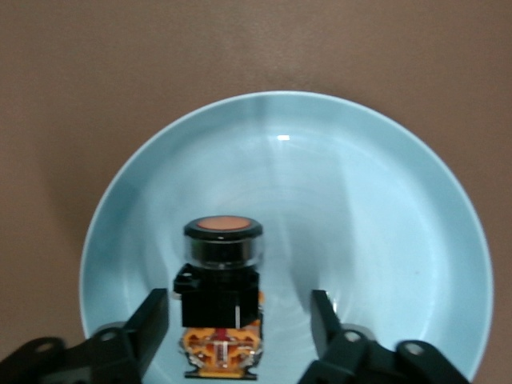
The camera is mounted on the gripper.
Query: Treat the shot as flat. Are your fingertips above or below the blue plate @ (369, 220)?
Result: Below.
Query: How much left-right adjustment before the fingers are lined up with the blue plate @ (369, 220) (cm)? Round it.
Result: 6 cm to the right.
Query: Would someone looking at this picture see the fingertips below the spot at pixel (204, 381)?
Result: No.
